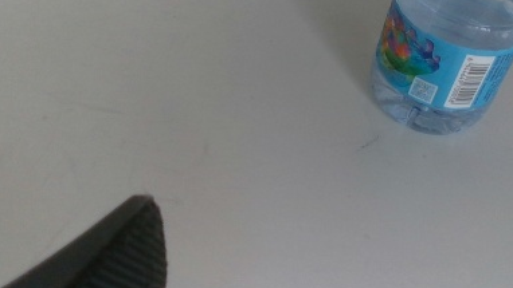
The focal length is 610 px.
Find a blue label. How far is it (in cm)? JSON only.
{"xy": [446, 74], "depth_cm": 27.3}
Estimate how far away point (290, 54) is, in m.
0.331
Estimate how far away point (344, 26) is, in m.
0.359
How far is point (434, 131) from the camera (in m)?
0.302
